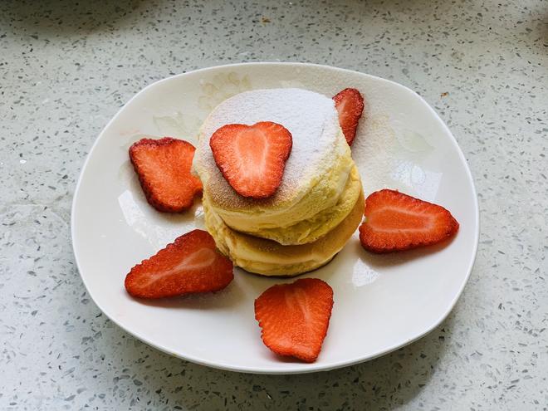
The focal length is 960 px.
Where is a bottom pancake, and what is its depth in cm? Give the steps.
Position in the image: (280, 253)
Edges: (220, 248), (344, 243)
Size in the image = √((344 − 220)² + (248 − 243)²) = 124 px
Real size ≈ 6.0 cm
Distance = focal length × real size / size in the image = 960 × 6.0 / 124 = 46.5 cm
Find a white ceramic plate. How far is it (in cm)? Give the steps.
Position in the image: (351, 276)
Edges: (72, 226), (477, 226)
Size in the image = 477 − 72 = 405 px
Real size ≈ 19.9 cm
Distance = focal length × real size / size in the image = 960 × 19.9 / 405 = 47.2 cm
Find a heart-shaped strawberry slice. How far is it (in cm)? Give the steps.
Position in the image: (252, 156)
Edges: (212, 135), (282, 173)
Size in the image = √((282 − 212)² + (173 − 135)²) = 80 px
Real size ≈ 3.6 cm
Distance = focal length × real size / size in the image = 960 × 3.6 / 80 = 43.2 cm
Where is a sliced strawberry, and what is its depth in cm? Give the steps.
Position in the image: (181, 269)
Edges: (124, 284), (227, 258)
Size in the image = √((227 − 124)² + (284 − 258)²) = 106 px
Real size ≈ 5.0 cm
Distance = focal length × real size / size in the image = 960 × 5.0 / 106 = 45.3 cm
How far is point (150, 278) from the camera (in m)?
0.451
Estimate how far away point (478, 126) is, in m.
0.559
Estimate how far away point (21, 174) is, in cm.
53.3
